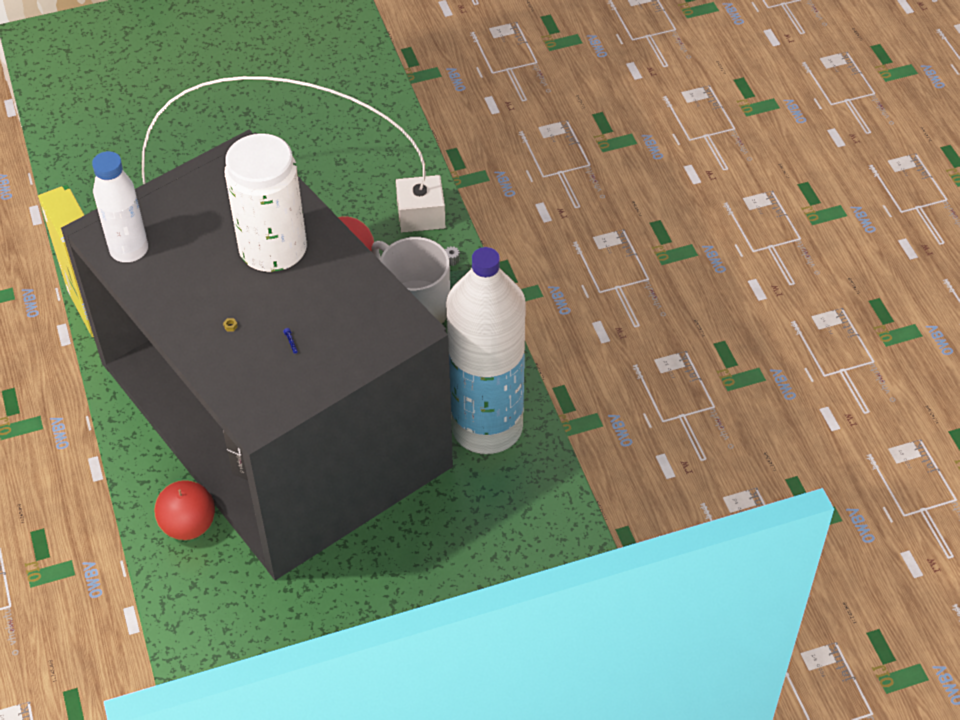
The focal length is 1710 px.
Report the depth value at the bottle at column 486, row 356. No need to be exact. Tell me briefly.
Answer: The bottle at column 486, row 356 has a depth from the camera of 191cm.
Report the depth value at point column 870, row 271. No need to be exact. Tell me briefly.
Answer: Point column 870, row 271 has a depth from the camera of 336cm.
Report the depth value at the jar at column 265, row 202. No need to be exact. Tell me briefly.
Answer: The jar at column 265, row 202 has a depth from the camera of 181cm.
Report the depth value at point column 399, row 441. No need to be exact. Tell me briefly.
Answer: Point column 399, row 441 has a depth from the camera of 193cm.
